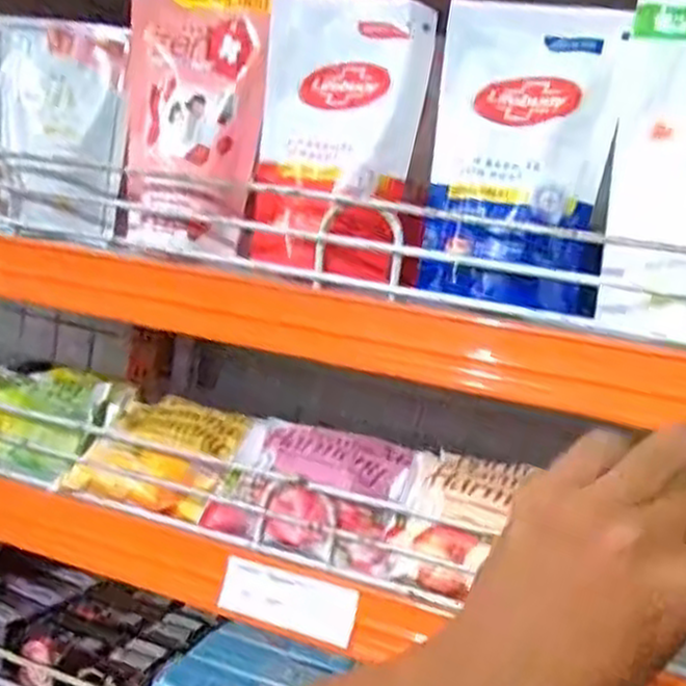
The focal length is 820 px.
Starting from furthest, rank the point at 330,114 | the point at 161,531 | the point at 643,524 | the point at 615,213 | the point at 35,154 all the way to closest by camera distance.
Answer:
the point at 161,531, the point at 35,154, the point at 330,114, the point at 615,213, the point at 643,524

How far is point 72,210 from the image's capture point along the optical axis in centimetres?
48.9

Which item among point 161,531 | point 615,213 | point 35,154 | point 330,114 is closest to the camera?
point 615,213

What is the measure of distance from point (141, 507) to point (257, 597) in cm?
8.7

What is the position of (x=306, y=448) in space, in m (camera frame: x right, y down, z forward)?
(-0.021, 0.060, 0.472)

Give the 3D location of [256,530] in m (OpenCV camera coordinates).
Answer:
(-0.047, 0.102, 0.449)

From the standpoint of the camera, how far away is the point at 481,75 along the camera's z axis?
0.401 m

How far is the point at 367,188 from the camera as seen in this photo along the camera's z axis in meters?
0.418

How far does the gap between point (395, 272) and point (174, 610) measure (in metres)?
0.305

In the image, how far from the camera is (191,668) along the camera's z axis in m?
0.496

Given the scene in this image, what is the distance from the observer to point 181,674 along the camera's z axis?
489 mm

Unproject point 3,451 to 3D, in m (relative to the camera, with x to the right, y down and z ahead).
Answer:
(-0.215, 0.069, 0.518)

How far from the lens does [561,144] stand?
1.283 ft

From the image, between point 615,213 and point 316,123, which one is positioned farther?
point 316,123

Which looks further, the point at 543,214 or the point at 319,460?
the point at 319,460

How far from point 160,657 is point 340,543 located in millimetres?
156

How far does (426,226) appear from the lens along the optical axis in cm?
40.5

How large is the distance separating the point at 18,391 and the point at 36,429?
37 millimetres

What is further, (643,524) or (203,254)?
(203,254)

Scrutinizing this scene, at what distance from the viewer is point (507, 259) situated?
1.308 feet

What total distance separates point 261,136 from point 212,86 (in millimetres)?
37

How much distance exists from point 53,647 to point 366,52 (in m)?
0.396

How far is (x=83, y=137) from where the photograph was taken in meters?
0.468
